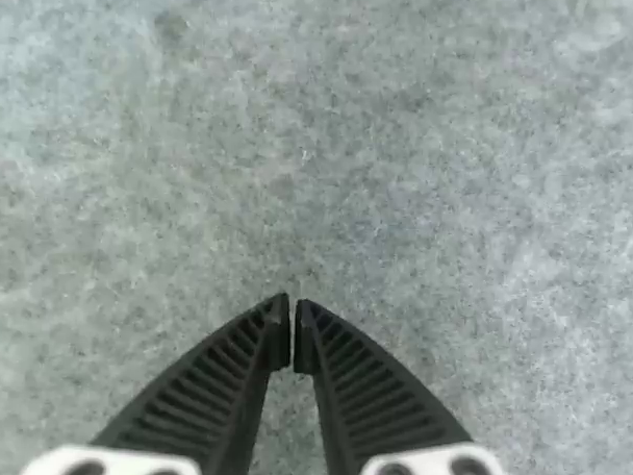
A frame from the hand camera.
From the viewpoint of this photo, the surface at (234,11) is 14.2 centimetres away.
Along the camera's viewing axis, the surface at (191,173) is 13.7 centimetres out.
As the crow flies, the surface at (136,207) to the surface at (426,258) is 8.5 centimetres.
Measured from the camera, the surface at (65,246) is 13.4 centimetres away.
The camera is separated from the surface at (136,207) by 13.6 centimetres.
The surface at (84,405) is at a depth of 13.1 centimetres.
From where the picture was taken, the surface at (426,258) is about 13.7 centimetres away.
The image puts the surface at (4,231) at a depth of 13.5 centimetres.
